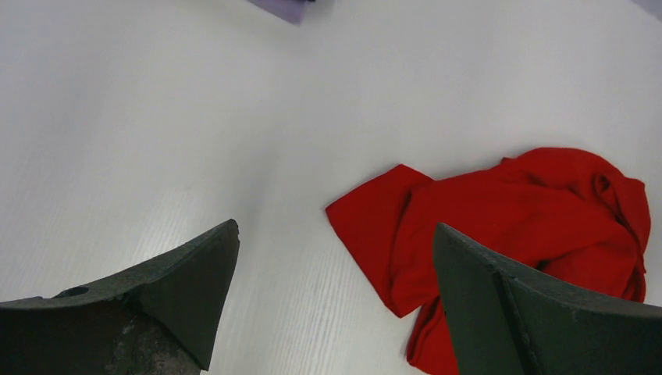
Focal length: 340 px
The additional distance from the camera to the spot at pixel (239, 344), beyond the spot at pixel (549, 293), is twenty centimetres.
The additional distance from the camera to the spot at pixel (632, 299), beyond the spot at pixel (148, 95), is eleven centimetres.
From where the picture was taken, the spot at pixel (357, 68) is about thirty-four centimetres away.
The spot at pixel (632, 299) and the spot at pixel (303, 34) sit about forty-seven centimetres from each other.
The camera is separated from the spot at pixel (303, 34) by thirty-three centimetres.
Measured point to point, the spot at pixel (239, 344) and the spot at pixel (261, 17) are twenty-nine centimetres apart.
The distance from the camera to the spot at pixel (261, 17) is thirty-two centimetres.
